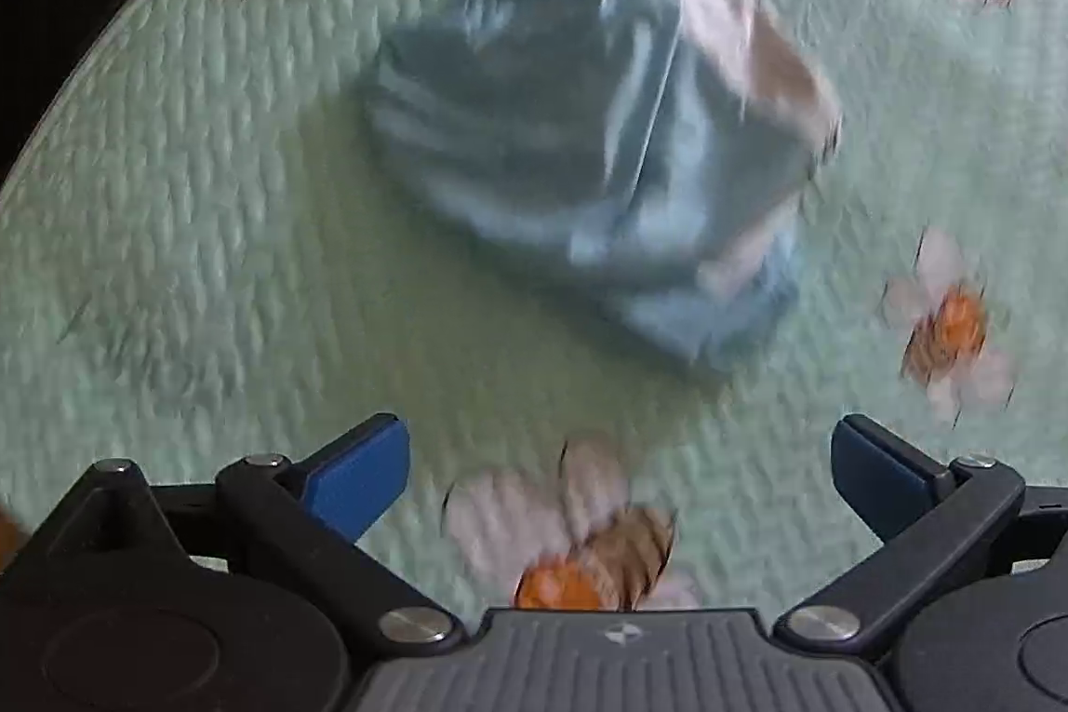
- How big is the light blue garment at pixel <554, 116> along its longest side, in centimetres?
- 28.3cm
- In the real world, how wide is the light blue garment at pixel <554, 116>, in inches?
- 6.9in
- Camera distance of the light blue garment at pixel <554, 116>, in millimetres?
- 396mm
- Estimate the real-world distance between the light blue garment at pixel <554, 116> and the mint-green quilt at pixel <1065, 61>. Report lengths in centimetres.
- 55.0cm
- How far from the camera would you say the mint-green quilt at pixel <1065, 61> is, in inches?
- 23.4in
